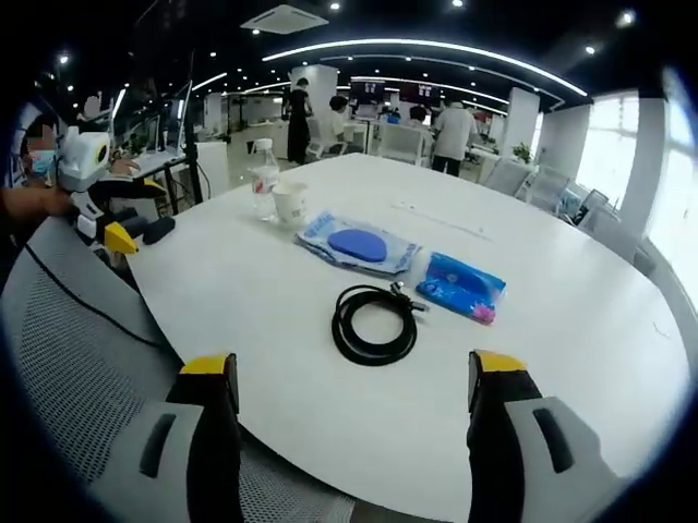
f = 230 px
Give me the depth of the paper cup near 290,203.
Approx. 421 millimetres
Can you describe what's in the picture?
A gripper's yellow-tipped jaws reach over a white table holding various small items, with people and desks in an office behind.
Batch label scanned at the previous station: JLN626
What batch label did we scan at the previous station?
JLN626
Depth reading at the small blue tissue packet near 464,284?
Approx. 328 millimetres
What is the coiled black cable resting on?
It is lying on the white table.
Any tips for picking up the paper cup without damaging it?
Grip gently, keep it upright
